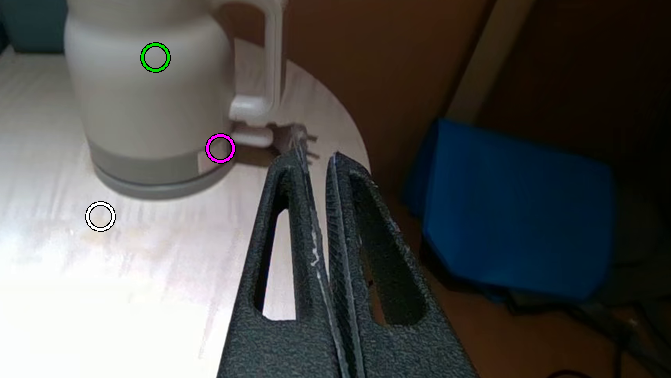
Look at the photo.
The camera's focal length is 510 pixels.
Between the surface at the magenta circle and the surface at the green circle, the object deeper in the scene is the surface at the magenta circle.
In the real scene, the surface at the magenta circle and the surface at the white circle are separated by 4.3 inches, point to point.
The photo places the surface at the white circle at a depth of 14.8 inches.
